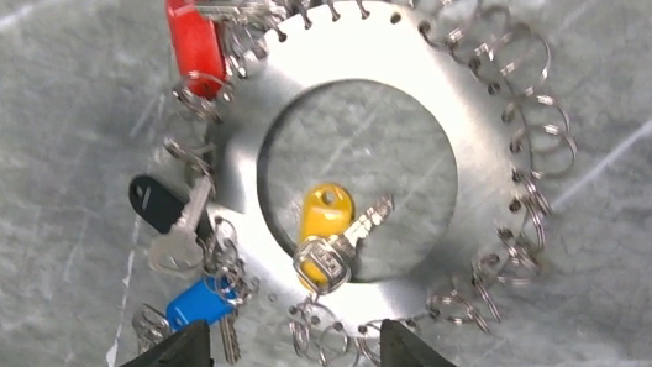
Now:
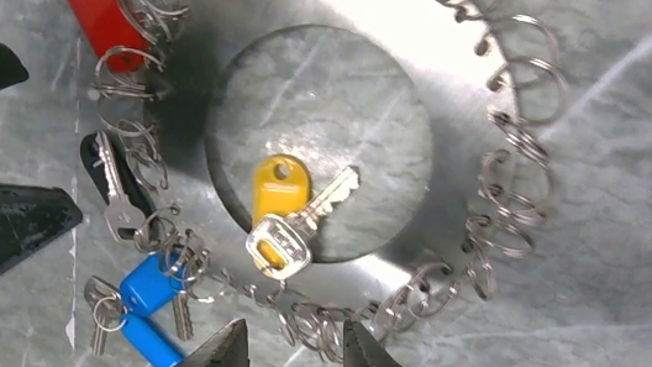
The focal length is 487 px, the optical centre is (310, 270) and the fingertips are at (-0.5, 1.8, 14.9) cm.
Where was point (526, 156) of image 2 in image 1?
[536, 207]
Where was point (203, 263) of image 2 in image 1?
[252, 291]
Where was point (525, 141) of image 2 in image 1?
[536, 195]
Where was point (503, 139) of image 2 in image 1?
[517, 191]
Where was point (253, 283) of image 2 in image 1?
[296, 306]
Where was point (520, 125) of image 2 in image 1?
[533, 180]
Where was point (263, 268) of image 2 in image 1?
[305, 285]
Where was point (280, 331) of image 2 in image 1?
[318, 360]
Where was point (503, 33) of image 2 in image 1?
[526, 106]
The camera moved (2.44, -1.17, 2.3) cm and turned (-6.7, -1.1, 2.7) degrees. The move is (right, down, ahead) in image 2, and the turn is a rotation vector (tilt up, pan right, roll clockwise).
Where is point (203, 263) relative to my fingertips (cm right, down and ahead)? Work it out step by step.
Match in image 1: (252, 291)
Lens distortion: small
Without the rotation = (252, 291) rotated by (6.7, 1.1, -2.7) degrees = (261, 237)
Shift in x = 261 − 203 = 58 px
Pixels from centre = 261 − 310 = -49 px
Depth = (focal length × move right − pixels from centre × move ahead) ÷ shift = (487 × 2.44 − (-49) × 2.3) ÷ 58 = (1188.28 − (-112.7)) ÷ 58 = 1300.98 ÷ 58 = 22.4 cm
Right of the camera = (x − centre x) × depth ÷ focal length = (203 − 310) × 22.4 ÷ 487 = -4.9 cm
Down from the camera = (y − centre y) × depth ÷ focal length = (263 − 270) × 22.4 ÷ 487 = -0.3 cm
Offset = (right, down, depth) − fingertips = (-4.9, -0.3, 22.4) − (-0.5, 1.8, 14.9) = (-4.4, -2.1, 7.5) cm
Between the fingers? no
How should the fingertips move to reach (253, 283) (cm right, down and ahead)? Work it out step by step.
Match in image 1: (296, 306)
Lens distortion: small
Without the rotation = (296, 306) rotated by (6.7, 1.1, -2.7) degrees = (306, 249)
Shift in x = 306 − 253 = 53 px
Pixels from centre = 306 − 310 = -4 px
Depth = (focal length × move right − pixels from centre × move ahead) ÷ shift = (487 × 2.44 − (-4) × 2.3) ÷ 53 = (1188.28 − (-9.2)) ÷ 53 = 1197.48 ÷ 53 = 22.6 cm
Right of the camera = (x − centre x) × depth ÷ focal length = (253 − 310) × 22.6 ÷ 487 = -2.6 cm
Down from the camera = (y − centre y) × depth ÷ focal length = (283 − 270) × 22.6 ÷ 487 = 0.6 cm
Offset = (right, down, depth) − fingertips = (-2.6, 0.6, 22.6) − (-0.5, 1.8, 14.9) = (-2.1, -1.2, 7.7) cm
Between the fingers? no
